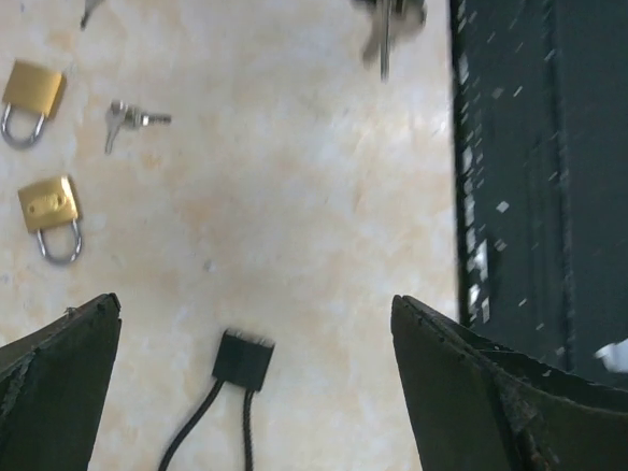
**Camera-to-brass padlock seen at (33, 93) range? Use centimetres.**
31.8

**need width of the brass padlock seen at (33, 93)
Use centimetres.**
3.8

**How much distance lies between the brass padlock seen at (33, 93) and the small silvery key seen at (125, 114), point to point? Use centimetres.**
6.3

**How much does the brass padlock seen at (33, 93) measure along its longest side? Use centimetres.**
5.9

